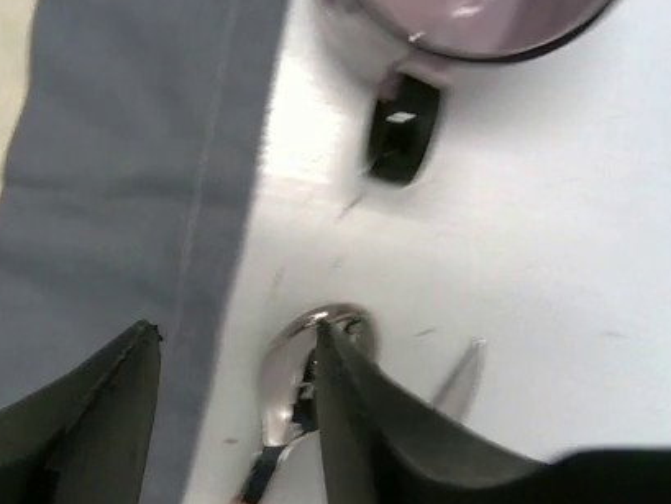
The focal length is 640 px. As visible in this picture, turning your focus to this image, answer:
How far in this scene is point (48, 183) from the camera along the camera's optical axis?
24.1 centimetres

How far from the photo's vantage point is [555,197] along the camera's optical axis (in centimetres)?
26.8

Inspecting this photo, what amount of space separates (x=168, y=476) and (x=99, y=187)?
122 mm

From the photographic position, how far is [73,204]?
242 millimetres

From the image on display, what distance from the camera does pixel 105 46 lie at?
23.7cm

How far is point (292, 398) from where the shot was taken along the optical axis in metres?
0.250

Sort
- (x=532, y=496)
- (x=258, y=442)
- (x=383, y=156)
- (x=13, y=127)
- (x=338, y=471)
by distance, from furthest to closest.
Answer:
1. (x=258, y=442)
2. (x=13, y=127)
3. (x=383, y=156)
4. (x=338, y=471)
5. (x=532, y=496)

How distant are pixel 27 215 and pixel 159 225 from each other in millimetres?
53

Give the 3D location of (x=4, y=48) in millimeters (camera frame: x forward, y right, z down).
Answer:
(234, -127, -78)

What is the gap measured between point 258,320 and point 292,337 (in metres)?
0.019

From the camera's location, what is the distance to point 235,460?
263 millimetres

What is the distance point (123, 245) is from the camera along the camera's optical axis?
247 millimetres

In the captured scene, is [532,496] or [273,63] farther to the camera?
[273,63]

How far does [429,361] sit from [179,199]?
4.74 inches

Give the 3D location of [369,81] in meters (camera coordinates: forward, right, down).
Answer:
(0.252, 0.013, -0.066)

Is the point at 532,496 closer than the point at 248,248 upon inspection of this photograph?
Yes

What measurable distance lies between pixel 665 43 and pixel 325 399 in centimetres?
21.5

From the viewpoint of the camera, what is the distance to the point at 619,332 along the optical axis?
0.906 ft

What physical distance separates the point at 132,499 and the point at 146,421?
0.020 metres

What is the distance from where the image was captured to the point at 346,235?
0.260m

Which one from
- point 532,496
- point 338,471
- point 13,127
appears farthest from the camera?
point 13,127

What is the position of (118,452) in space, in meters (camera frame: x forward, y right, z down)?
(0.109, -0.038, 0.035)

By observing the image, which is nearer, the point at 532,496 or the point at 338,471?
the point at 532,496
